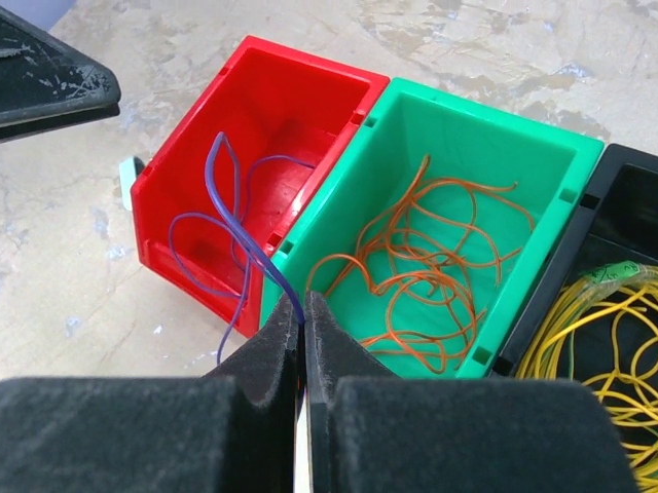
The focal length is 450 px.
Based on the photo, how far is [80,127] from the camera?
449 mm

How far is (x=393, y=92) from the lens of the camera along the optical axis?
267 mm

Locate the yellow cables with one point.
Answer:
(654, 339)

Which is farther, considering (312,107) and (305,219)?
(312,107)

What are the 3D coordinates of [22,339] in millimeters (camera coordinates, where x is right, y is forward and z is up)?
(-264, 366, -80)

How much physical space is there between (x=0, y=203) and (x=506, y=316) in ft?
1.584

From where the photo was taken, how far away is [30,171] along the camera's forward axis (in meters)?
0.445

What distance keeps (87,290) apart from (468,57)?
1.209ft

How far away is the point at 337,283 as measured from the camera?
0.306 meters

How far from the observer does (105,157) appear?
424 millimetres

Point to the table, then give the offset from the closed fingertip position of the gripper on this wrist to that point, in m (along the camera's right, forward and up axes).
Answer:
(15, 257), offset (-0.286, 0.254, 0.007)

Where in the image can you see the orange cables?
(407, 268)

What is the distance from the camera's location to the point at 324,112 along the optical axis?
1.102ft

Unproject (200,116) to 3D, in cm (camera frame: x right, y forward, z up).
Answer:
(-8.9, 30.7, 9.0)

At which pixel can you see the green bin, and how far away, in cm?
(478, 153), 27.5 cm

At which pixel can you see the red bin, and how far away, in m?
(295,104), 0.350 m

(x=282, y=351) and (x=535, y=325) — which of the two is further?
(x=535, y=325)

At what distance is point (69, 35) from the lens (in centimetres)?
51.9

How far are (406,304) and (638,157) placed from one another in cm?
14.6

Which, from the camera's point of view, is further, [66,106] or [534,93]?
[534,93]

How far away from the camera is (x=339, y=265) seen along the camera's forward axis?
0.296 m

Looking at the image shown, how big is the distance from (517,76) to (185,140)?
251 mm
